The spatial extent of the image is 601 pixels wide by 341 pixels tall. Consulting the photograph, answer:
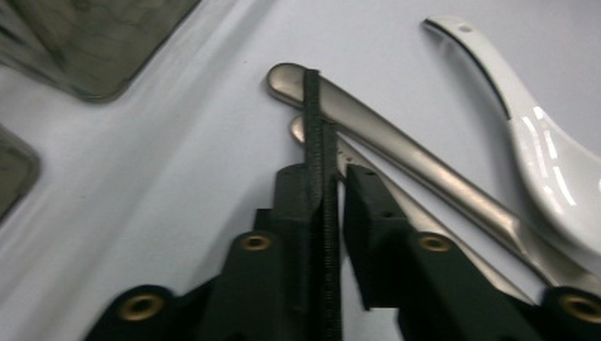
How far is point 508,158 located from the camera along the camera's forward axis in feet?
0.44

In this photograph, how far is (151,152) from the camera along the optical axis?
115mm

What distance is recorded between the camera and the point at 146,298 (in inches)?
2.19

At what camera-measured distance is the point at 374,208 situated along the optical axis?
0.08 m

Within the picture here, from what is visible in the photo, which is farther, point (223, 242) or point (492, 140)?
point (492, 140)

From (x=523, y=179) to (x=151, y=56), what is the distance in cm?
15.1

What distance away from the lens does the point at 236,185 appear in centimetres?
11.4

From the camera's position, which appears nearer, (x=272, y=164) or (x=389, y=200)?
(x=389, y=200)

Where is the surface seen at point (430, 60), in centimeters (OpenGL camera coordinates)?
(6.1, 5.2, -15.4)

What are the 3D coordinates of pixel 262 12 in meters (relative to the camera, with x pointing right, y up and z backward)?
(-0.018, 0.074, -0.152)

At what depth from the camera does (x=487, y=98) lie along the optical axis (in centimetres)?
14.8

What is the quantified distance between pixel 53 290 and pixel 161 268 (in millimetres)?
30

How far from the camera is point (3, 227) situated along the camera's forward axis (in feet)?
0.32

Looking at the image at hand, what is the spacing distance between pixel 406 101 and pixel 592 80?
0.339 ft

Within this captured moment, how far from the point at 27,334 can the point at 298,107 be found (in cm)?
11.0

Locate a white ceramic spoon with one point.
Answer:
(547, 164)

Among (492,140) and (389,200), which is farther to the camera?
(492,140)

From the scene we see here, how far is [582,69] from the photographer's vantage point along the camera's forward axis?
0.17 metres
